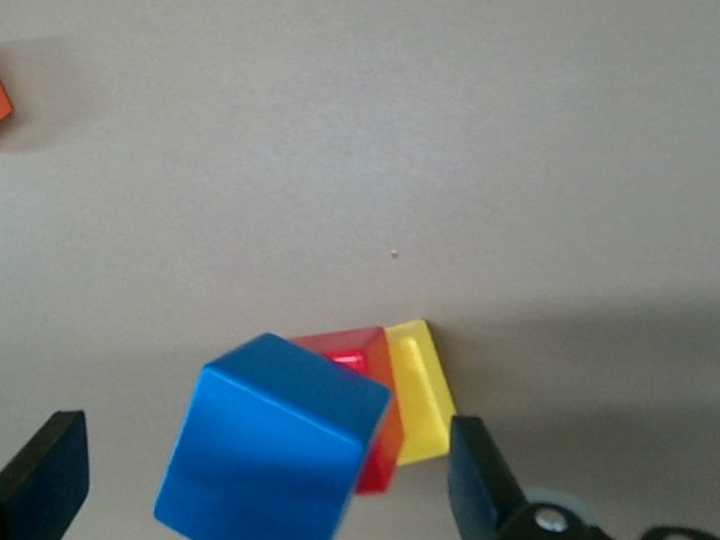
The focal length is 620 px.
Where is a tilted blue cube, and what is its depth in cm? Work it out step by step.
Location: (271, 478)
Edge pixels: (183, 420), (351, 495)
Size in pixels = sqrt((351 - 183)**2 + (495 - 420)**2) = 184 px
True size ~ 5.0 cm
Depth = focal length * true size / size in pixels = 620 * 5.0 / 184 = 16.8 cm
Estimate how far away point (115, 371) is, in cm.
34.6
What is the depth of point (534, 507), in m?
0.108
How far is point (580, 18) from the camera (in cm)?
28.4
